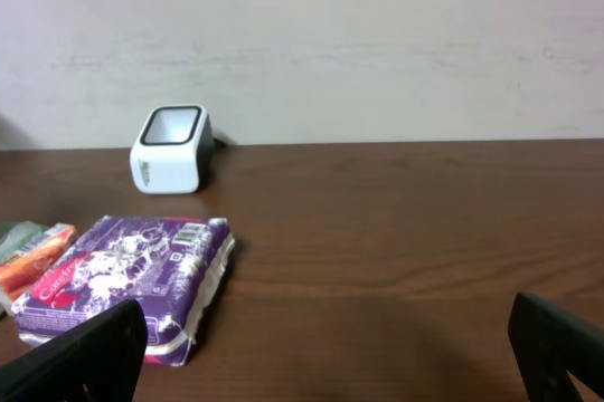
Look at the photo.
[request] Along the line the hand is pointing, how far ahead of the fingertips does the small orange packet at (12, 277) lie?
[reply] ~16.1 cm
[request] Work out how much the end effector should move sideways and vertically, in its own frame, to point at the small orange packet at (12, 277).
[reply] 24.7 cm left and 10.4 cm down
